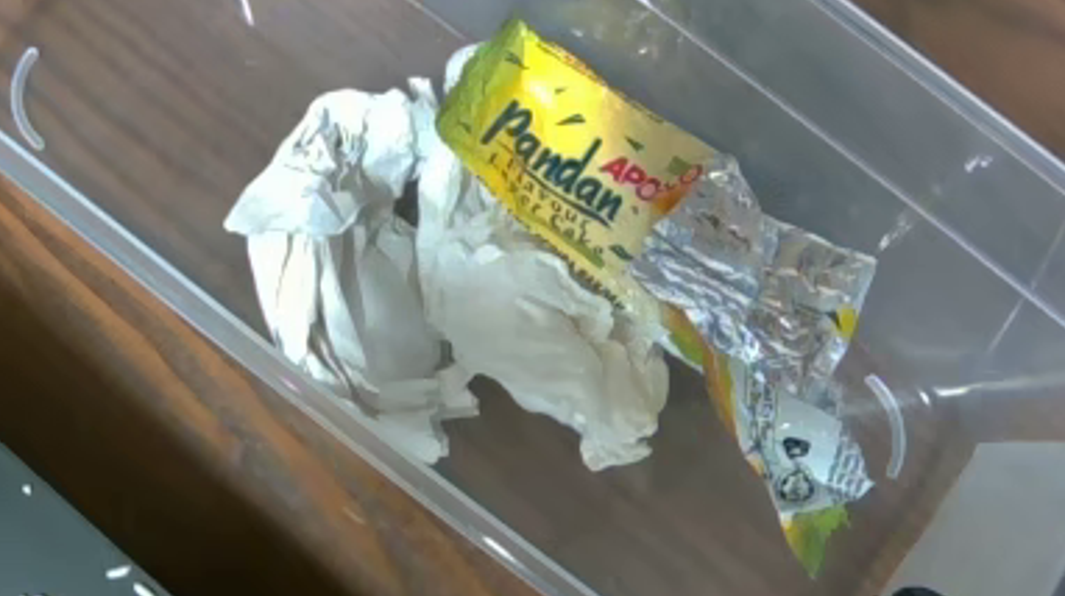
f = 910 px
Could you tell me whether the yellow-green wrapper would fit into a gap 14 centimetres wide? True or false?
=> True.
